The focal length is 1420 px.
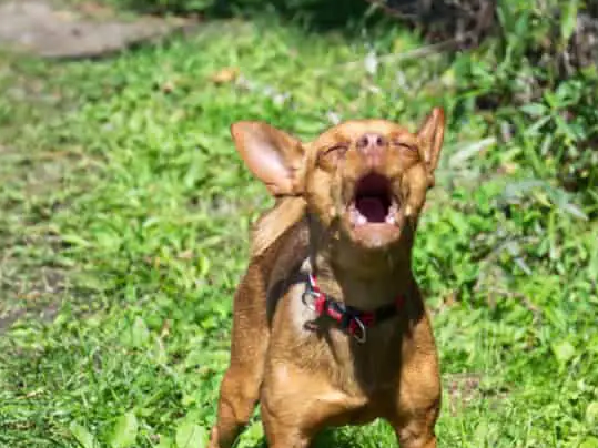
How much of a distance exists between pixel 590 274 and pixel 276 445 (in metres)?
2.08

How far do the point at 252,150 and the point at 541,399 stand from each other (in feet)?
5.41

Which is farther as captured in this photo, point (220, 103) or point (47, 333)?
point (220, 103)

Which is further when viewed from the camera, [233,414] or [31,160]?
[31,160]

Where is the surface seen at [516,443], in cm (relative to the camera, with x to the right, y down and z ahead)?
(70, 70, 450)

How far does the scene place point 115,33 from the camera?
9270 mm

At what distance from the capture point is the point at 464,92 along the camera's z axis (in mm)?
6617

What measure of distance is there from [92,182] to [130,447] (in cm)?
264

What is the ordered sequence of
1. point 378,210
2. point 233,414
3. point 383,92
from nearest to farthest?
1. point 378,210
2. point 233,414
3. point 383,92

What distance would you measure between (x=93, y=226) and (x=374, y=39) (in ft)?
9.06

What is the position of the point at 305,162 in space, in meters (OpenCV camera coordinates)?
(0.02, -0.16, 3.63)

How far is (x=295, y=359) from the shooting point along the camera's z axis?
3.63 meters

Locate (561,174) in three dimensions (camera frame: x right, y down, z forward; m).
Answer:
(1.10, -0.21, 5.88)

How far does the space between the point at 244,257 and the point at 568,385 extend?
173cm

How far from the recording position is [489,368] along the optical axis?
5038mm

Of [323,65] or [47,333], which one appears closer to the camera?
[47,333]

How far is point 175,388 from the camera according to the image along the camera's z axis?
4.93 m

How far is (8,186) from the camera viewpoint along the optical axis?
22.6 feet

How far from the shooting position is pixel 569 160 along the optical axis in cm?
592

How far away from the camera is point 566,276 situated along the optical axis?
547 centimetres

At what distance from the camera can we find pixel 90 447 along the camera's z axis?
14.5 feet

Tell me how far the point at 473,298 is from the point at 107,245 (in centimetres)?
164

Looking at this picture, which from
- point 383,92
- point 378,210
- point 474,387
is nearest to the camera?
point 378,210
